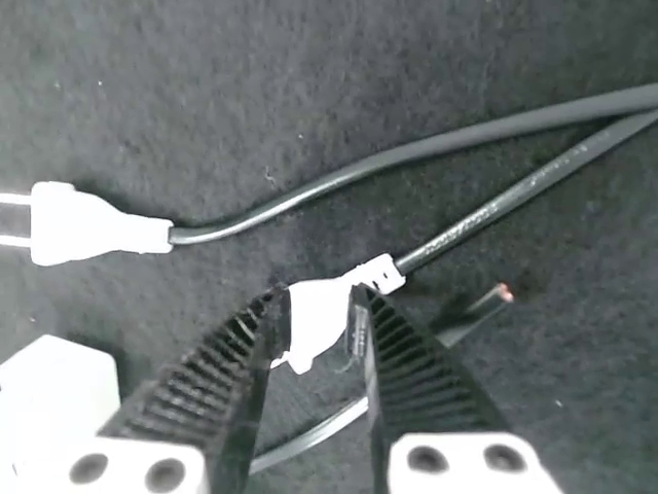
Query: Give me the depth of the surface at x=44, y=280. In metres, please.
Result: Its depth is about 0.153 metres.
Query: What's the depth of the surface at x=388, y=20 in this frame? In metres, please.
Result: It's about 0.100 metres away.
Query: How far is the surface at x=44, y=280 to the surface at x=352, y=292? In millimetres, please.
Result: I'd say 103 millimetres.
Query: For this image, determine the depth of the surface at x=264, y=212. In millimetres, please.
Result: I'd say 121 millimetres.
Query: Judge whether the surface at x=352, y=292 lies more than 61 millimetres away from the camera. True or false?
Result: true
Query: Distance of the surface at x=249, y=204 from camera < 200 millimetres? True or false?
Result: true
